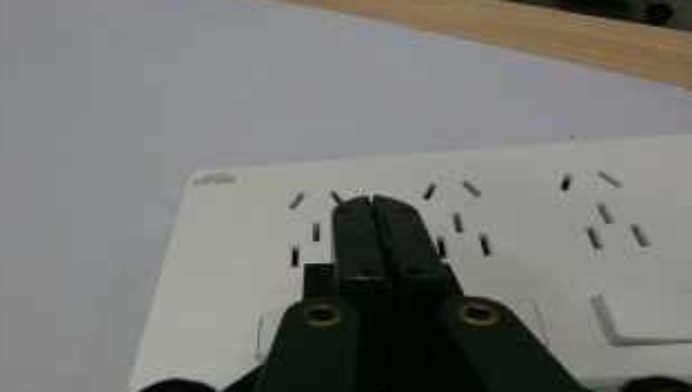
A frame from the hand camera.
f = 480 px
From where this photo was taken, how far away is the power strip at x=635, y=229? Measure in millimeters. 144 mm.
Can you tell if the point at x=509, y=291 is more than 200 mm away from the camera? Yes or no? No.
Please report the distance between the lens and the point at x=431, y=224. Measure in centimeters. 15.0 cm.
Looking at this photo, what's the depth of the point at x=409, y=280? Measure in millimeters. 76 mm.
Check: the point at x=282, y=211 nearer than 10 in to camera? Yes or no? Yes.
